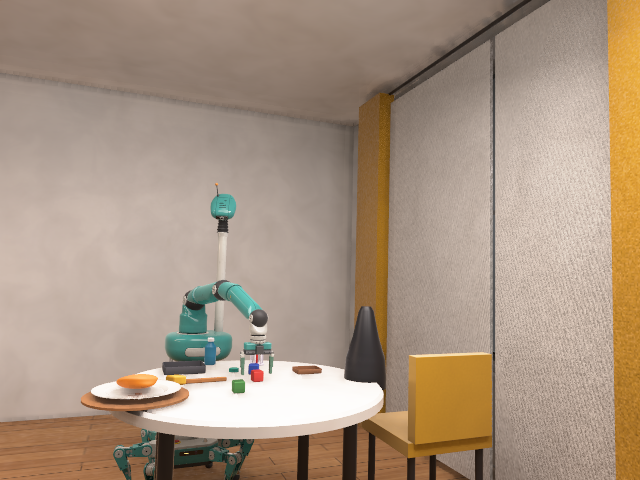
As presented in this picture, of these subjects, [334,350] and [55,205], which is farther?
[334,350]

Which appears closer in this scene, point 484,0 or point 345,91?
point 484,0

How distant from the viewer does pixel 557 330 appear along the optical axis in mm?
2221

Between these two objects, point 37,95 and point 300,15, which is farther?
point 37,95

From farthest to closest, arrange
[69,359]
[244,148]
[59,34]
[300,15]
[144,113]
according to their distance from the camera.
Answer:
[244,148] → [144,113] → [69,359] → [59,34] → [300,15]

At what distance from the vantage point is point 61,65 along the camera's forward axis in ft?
11.913

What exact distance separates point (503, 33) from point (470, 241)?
1166mm

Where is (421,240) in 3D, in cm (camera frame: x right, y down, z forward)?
(69.5, 0.3, 330.2)

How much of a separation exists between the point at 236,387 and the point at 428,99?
2382 millimetres

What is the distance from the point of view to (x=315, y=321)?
182.44 inches

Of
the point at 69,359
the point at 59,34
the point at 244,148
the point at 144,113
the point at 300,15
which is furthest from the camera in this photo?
the point at 244,148

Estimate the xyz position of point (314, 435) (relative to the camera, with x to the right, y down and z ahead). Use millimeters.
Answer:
(-41, 1441, 3554)

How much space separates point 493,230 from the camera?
9.351 feet

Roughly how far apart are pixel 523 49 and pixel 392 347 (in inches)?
84.74

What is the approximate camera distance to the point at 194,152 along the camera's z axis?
4.309 m

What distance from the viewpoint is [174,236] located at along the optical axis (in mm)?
4203

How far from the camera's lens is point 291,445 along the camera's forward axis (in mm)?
3332

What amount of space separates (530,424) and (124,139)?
3.656 meters

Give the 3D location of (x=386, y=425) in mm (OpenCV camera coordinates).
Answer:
(313, 872, 2268)

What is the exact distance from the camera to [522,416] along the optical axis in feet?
7.835

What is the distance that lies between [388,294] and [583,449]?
1792mm

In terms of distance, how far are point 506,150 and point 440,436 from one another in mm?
1503

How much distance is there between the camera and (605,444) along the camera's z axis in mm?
1972
